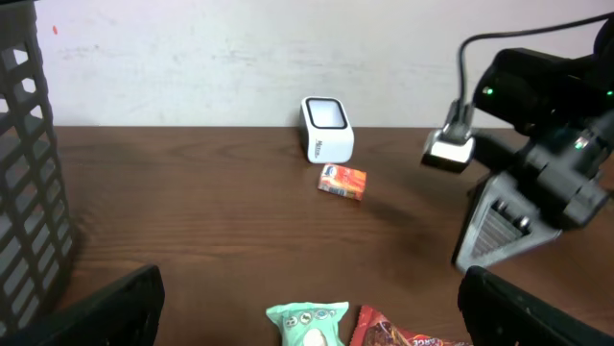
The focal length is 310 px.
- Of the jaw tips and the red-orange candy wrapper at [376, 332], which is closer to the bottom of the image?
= the red-orange candy wrapper at [376, 332]
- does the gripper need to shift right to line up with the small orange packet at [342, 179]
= yes
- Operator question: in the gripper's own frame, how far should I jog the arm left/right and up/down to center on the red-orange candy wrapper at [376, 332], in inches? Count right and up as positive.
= (2.9, -8.9)
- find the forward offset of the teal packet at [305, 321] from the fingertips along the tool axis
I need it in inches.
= 5.4
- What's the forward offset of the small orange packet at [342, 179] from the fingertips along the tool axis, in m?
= 0.391
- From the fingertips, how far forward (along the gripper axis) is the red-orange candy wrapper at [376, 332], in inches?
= 6.0
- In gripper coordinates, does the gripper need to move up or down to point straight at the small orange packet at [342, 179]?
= down
